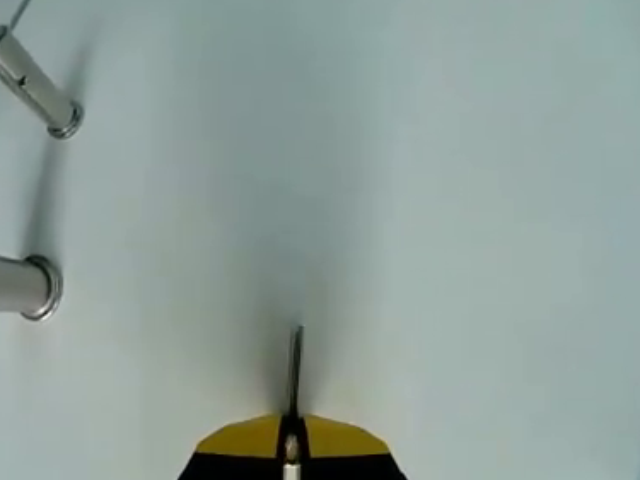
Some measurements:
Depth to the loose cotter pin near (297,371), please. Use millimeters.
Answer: 128 millimeters.
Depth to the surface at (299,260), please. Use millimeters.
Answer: 136 millimeters.
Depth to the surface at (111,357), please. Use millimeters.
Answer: 117 millimeters.
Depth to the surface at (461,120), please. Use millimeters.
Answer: 160 millimeters.
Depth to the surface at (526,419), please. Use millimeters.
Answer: 140 millimeters.
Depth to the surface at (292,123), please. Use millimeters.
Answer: 145 millimeters.
